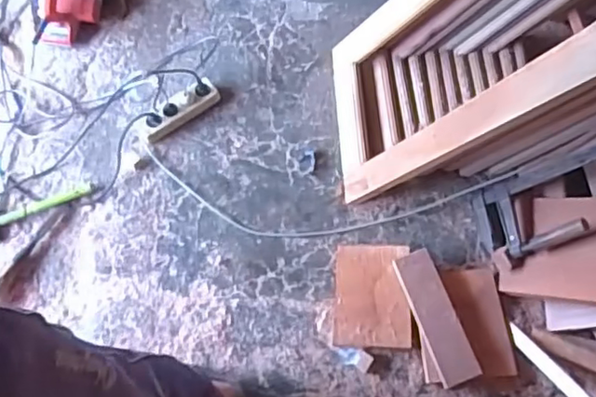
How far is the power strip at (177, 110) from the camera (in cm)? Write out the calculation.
Opposite edges: (144, 135), (216, 87)
Physical span ≈ 20.5 cm
Apparent span = sqrt((216 - 144)^2 + (135 - 87)^2) = 87 px
Focal length ≈ 600 px
Distance from the camera = focal length * physical span / apparent span = 600 * 20.5 / 87 = 141.4 cm
